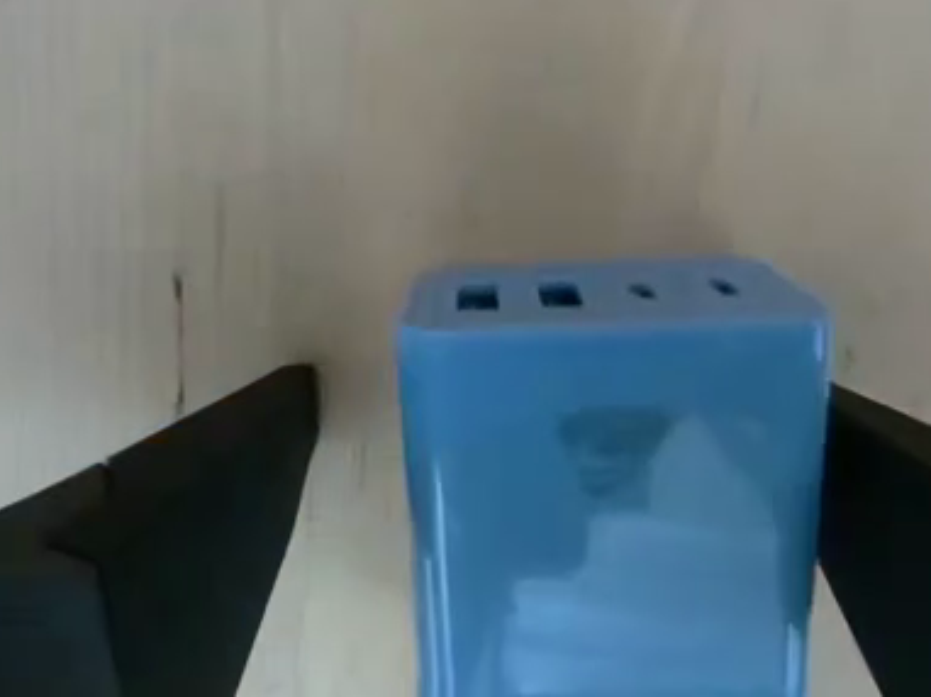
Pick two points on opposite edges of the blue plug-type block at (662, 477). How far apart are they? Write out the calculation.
Actual span ≈ 4.0 cm
Opposite edges: (408, 477), (820, 477)
Apparent span = 820 - 408 = 412 px
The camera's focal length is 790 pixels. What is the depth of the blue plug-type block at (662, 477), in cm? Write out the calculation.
Distance = focal length · actual span / apparent span = 790 · 4.0 / 412 = 7.7 cm
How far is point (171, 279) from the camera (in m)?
0.091
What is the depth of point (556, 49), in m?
0.084
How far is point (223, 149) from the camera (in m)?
0.087
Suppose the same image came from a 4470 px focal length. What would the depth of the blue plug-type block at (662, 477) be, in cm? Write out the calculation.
Distance = focal length · actual span / apparent span = 4470 · 4.0 / 412 = 43.4 cm
